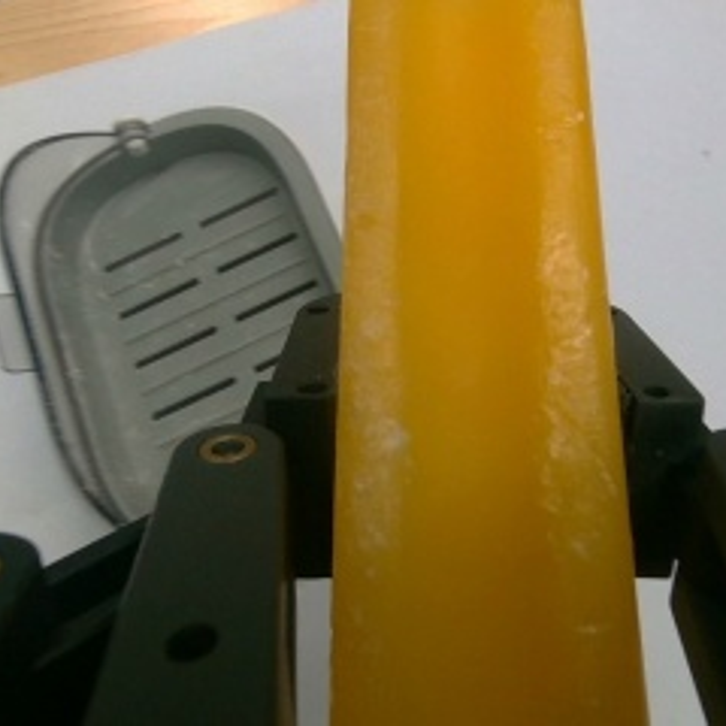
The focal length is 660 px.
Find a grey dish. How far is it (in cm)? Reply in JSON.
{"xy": [149, 285], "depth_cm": 19.0}
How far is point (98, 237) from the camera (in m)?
0.195
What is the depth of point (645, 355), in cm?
9.2
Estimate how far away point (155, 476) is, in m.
0.176
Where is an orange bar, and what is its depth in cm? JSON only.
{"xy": [476, 376], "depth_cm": 7.5}
